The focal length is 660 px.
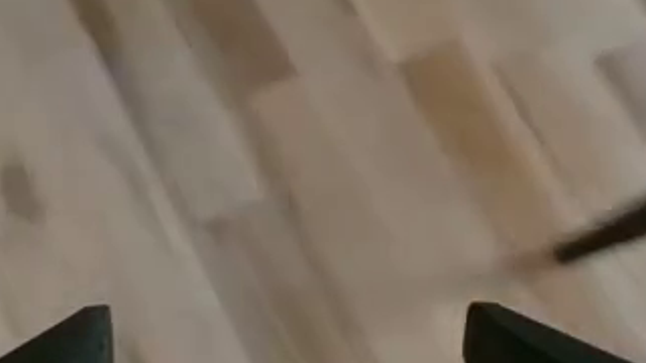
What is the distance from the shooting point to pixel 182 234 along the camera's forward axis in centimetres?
30.7

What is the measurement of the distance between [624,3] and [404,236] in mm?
170

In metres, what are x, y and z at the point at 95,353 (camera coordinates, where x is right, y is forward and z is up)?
(-0.032, 0.088, -0.024)

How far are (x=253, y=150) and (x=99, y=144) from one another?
0.076 m

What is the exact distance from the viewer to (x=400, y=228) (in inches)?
12.55

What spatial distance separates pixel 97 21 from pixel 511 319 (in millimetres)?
291

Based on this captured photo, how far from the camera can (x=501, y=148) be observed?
33.4 cm

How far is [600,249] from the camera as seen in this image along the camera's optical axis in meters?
0.311

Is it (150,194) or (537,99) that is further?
(537,99)

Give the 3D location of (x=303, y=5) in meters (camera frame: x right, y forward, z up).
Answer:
(-0.011, 0.345, 0.091)

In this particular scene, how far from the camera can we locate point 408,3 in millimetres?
350

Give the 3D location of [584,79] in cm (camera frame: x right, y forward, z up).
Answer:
(12.9, 34.9, 5.0)

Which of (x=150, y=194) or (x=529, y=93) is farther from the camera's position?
(x=529, y=93)

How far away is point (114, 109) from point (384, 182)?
13.9 cm

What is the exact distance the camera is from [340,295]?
308 mm

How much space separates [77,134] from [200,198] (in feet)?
0.232

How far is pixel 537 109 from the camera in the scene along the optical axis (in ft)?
1.121

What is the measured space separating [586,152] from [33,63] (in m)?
0.280

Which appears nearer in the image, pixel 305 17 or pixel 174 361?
pixel 174 361

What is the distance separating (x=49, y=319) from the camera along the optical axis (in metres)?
0.290

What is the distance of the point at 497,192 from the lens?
32.8 centimetres
